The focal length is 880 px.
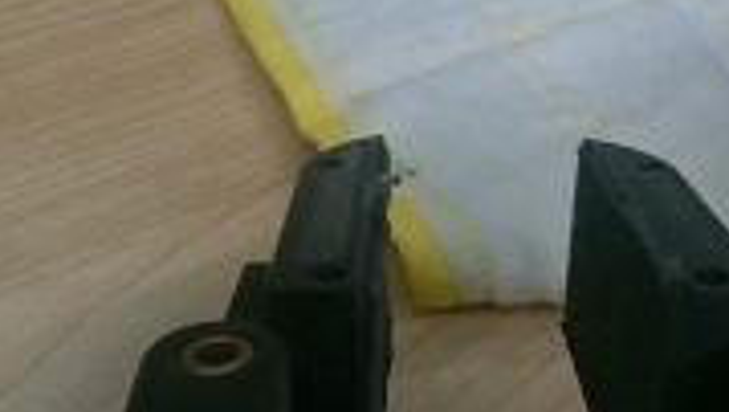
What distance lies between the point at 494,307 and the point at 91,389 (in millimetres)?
64

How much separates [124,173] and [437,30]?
0.07 metres

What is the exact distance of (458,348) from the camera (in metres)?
0.14

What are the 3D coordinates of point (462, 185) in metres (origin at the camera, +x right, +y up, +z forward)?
(0.017, 0.004, 0.156)

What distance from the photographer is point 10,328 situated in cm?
13.9

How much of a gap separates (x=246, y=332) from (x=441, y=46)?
109 millimetres

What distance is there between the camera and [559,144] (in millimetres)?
164

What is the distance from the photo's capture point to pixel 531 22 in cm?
17.9

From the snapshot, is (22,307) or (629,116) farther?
(629,116)

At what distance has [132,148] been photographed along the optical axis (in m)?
0.16

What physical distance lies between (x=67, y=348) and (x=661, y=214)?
0.09 meters

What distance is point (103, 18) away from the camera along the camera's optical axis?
17.1 cm

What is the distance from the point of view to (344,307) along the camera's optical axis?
7.8cm

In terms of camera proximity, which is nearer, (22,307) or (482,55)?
(22,307)

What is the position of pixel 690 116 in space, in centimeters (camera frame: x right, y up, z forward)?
(6.4, 1.8, 16.9)

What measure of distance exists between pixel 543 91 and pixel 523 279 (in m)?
0.04

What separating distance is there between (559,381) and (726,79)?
76 millimetres

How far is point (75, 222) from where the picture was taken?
0.488ft

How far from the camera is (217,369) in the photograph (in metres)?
0.07

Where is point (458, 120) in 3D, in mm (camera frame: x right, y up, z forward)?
(18, 16, 165)
